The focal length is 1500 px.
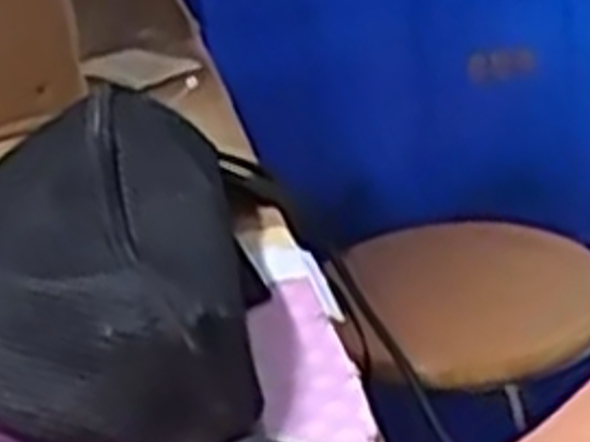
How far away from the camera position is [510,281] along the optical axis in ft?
4.987

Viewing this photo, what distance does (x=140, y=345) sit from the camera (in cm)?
58.4

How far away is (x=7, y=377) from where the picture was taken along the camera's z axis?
1.979 ft

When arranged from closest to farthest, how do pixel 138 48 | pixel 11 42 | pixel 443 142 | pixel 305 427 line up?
pixel 305 427
pixel 11 42
pixel 138 48
pixel 443 142

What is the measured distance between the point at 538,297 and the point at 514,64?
244 mm

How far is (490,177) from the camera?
1511mm

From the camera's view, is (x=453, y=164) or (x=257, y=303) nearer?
(x=257, y=303)

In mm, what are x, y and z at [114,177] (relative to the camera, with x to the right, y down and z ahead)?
(-80, -19, 663)

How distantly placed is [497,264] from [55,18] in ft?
2.060

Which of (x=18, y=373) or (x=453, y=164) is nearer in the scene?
(x=18, y=373)

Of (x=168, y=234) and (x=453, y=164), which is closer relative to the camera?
(x=168, y=234)

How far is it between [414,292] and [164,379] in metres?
0.911

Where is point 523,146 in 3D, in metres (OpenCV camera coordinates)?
(0.233, -0.075, 1.531)

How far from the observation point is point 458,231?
1513mm

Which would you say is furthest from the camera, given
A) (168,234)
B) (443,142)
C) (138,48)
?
(443,142)

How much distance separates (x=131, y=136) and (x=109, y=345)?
13.5 centimetres

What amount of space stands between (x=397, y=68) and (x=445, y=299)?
23.2 cm

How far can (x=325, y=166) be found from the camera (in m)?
1.359

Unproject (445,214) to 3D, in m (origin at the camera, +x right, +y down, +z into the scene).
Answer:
(0.150, -0.006, 1.496)

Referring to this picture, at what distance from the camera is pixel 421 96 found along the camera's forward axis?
1463 mm

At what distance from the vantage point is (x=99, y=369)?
0.589 m

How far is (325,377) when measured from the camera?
63.7 cm

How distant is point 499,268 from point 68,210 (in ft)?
2.972
